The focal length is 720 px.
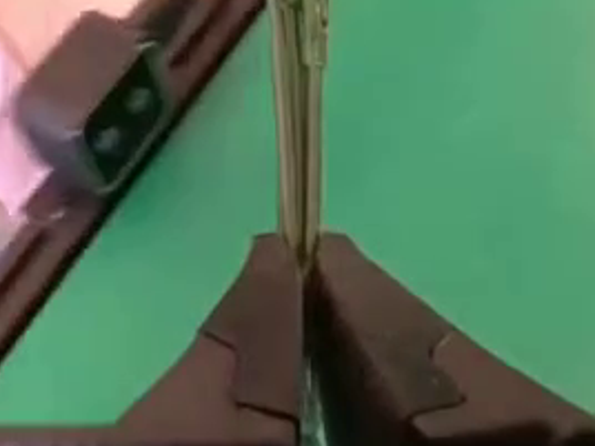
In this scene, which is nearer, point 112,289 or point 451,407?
point 451,407

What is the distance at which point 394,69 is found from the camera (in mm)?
288

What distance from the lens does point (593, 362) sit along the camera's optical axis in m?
0.251

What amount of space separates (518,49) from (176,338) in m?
0.175

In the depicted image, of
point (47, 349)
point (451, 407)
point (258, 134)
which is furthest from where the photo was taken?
point (258, 134)

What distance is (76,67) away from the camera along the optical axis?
21.0 centimetres

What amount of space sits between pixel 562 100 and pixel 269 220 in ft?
0.403

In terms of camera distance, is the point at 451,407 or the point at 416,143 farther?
the point at 416,143

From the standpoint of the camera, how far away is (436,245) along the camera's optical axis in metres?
0.263

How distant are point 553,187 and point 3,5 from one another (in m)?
1.300

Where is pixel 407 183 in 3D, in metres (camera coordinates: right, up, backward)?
(0.040, 0.015, -0.271)

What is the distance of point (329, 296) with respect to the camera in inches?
3.38

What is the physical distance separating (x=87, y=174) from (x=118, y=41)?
4.4cm

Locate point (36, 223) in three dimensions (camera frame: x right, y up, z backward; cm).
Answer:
(-9.2, 0.0, -24.5)

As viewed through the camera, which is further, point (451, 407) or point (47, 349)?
point (47, 349)

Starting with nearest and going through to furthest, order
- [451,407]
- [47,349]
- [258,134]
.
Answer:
[451,407], [47,349], [258,134]

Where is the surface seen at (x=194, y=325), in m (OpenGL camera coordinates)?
(-0.036, -0.034, -0.247)

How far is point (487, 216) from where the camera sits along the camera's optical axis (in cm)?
26.7

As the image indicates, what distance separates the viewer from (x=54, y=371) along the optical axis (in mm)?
238

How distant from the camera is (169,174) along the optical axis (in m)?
0.266

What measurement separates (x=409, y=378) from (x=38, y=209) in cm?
20.5

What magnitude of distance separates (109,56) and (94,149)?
2.9 cm

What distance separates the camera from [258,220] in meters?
0.263
